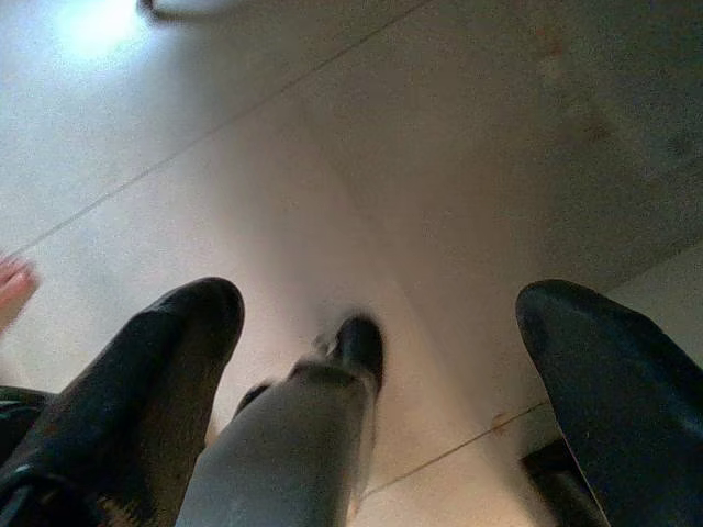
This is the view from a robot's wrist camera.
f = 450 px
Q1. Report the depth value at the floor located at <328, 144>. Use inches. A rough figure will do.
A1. 24 in.

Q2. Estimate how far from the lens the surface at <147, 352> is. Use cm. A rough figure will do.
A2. 7 cm.

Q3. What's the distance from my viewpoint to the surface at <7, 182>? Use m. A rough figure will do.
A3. 0.68 m.

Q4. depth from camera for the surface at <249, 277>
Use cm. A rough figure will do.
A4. 64 cm.

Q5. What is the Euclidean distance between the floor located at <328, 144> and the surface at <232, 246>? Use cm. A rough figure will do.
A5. 20 cm.

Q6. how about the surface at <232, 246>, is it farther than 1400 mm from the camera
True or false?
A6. False.

